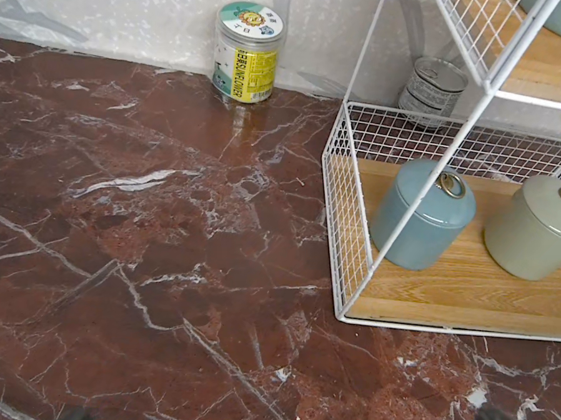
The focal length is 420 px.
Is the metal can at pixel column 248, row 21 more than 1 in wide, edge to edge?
Yes.
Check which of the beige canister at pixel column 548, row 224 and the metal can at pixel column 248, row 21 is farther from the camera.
The metal can.
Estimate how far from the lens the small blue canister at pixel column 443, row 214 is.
14.2 in.
